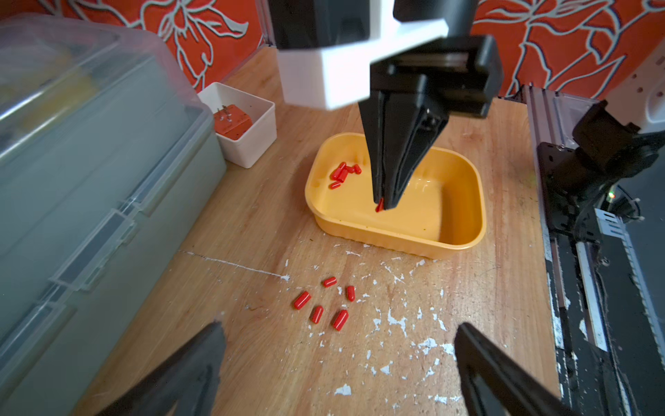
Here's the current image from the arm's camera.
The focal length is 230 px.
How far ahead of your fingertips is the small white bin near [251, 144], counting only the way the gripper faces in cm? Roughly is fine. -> Around 34 centimetres forward.
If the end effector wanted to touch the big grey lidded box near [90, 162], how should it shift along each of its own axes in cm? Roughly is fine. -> It needs 24 centimetres to the left, 2 centimetres up and 15 centimetres forward.
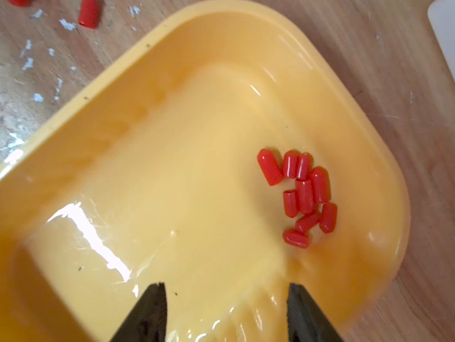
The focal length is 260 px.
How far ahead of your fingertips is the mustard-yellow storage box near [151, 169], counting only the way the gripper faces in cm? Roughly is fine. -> Around 9 centimetres forward.
